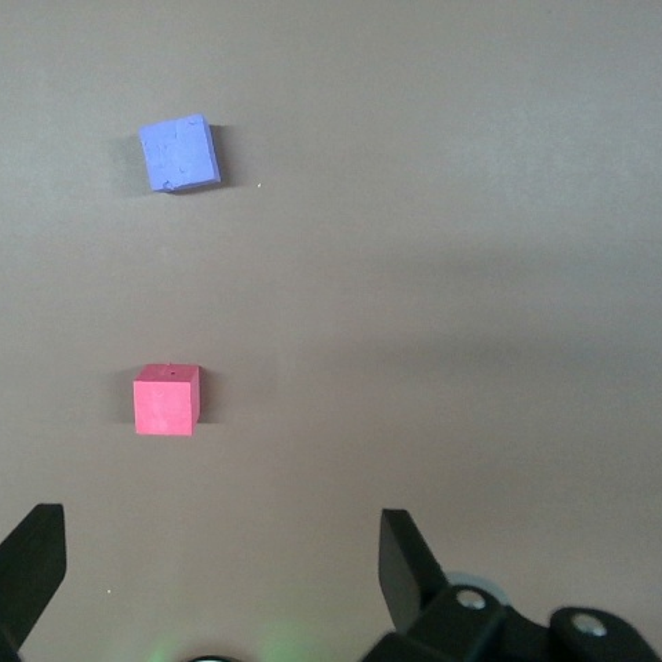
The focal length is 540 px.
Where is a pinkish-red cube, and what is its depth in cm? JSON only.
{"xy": [164, 386], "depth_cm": 55.0}
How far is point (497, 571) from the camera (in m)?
0.649
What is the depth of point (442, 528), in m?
0.639
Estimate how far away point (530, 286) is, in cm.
56.9
